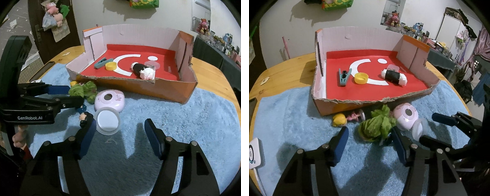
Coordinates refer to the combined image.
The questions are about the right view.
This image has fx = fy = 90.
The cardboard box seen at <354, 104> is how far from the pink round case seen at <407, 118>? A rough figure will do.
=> The distance is about 84mm.
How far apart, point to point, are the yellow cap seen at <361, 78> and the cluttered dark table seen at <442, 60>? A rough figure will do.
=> ~1295mm
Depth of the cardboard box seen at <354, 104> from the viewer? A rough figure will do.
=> Roughly 118mm.
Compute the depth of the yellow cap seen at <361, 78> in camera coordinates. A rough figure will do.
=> 206mm, roughly.
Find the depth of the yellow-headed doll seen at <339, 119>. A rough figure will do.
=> 126mm or so.
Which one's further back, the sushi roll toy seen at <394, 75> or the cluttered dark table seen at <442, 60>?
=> Probably the cluttered dark table.
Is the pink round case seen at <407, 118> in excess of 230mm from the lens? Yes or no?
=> No.
